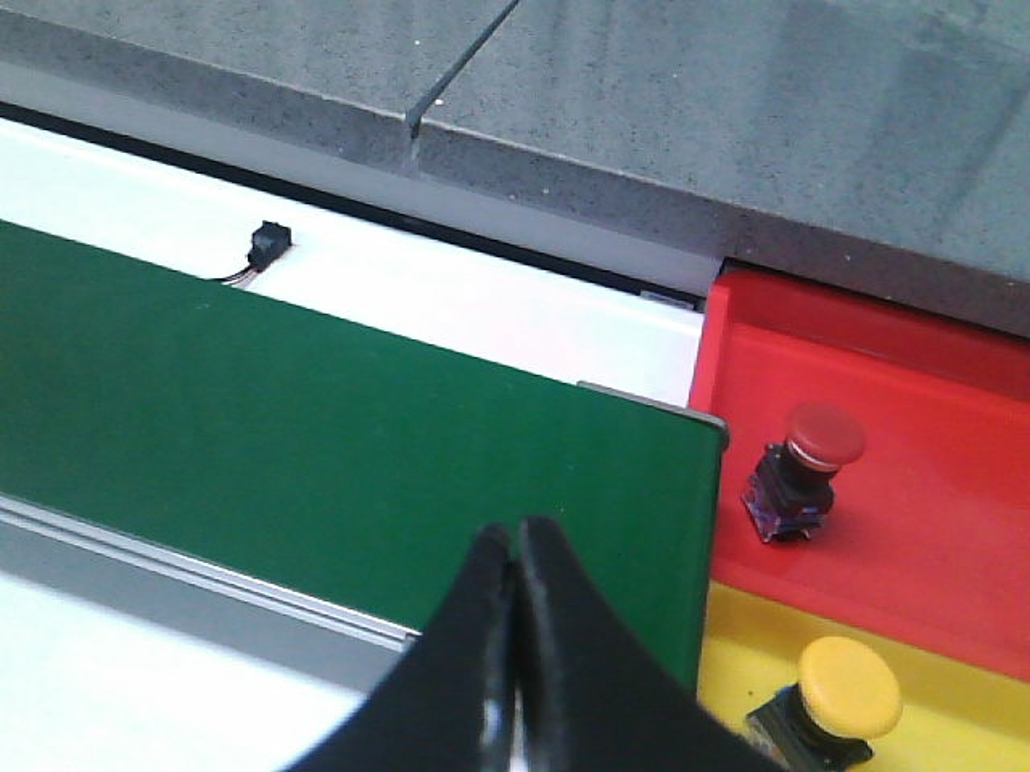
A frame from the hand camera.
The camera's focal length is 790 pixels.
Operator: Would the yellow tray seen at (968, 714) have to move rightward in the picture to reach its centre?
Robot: no
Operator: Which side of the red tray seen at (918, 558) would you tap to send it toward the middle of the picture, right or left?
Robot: right
